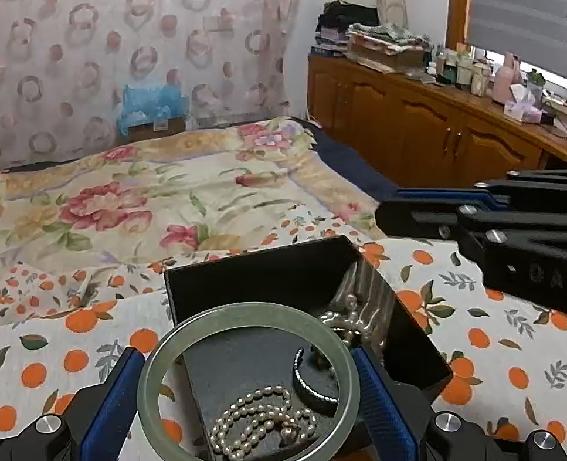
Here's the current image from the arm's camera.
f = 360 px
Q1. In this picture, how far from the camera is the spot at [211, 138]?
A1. approximately 51.0 in

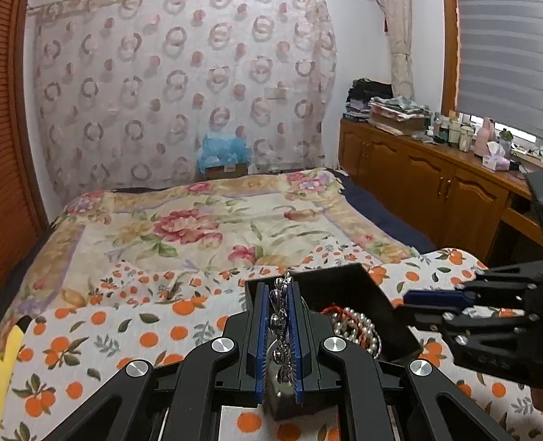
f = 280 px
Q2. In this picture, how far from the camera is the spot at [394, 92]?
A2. approximately 73.5 in

